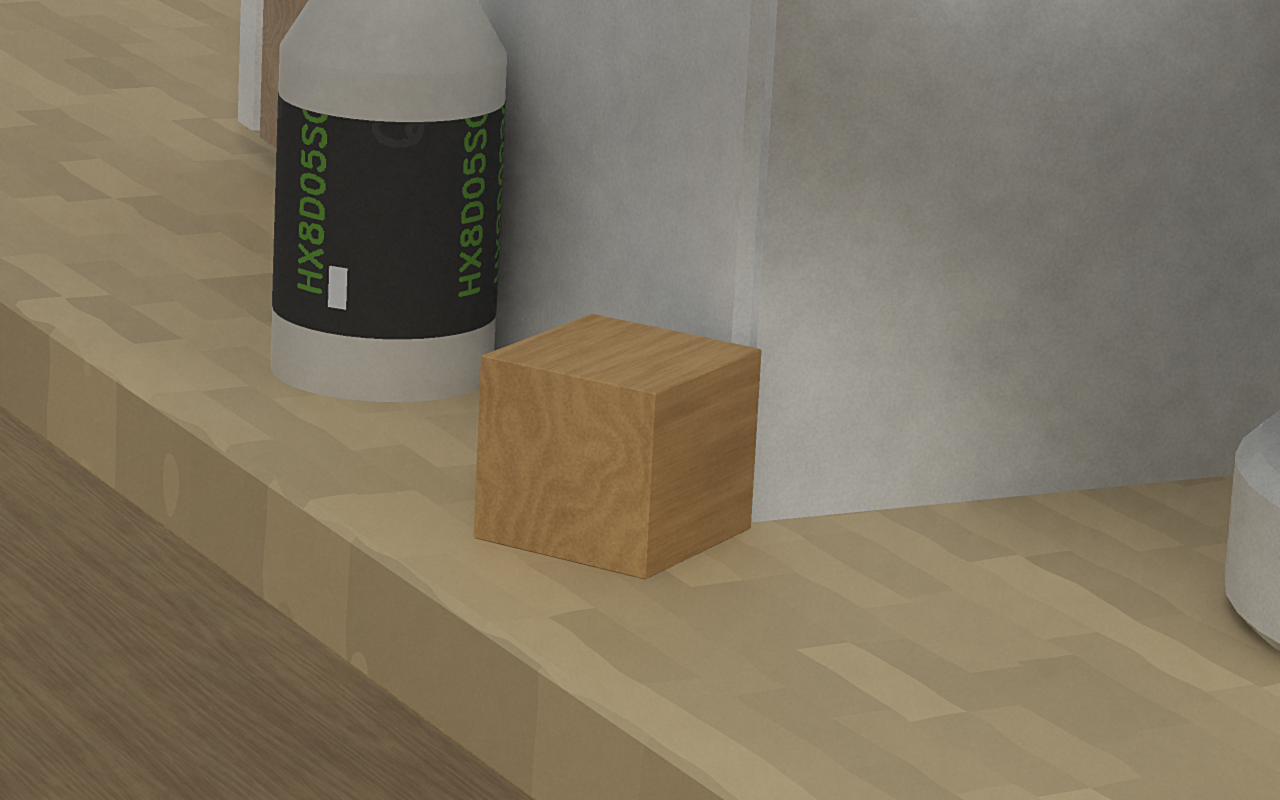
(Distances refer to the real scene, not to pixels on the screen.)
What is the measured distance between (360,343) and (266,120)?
0.717 ft

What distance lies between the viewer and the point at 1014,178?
3.243 feet

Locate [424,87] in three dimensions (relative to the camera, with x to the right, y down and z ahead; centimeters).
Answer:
(-4.9, -7.0, 103.7)

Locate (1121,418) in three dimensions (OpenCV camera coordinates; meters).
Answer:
(0.106, 0.004, 1.018)

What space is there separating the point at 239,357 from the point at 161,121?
24.2cm

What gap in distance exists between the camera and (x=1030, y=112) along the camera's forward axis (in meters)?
0.986

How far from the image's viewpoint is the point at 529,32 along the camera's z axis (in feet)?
3.467

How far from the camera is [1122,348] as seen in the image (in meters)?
1.013

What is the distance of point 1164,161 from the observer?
1004 millimetres

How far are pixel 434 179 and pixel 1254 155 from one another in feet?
0.605

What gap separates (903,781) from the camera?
33.11 inches

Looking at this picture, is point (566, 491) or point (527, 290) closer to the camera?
point (566, 491)

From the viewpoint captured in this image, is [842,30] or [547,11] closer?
[842,30]

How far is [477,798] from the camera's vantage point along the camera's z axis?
2701 millimetres

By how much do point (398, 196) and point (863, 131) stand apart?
0.126 meters

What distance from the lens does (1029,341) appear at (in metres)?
1.002

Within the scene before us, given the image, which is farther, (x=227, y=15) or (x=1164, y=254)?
(x=227, y=15)
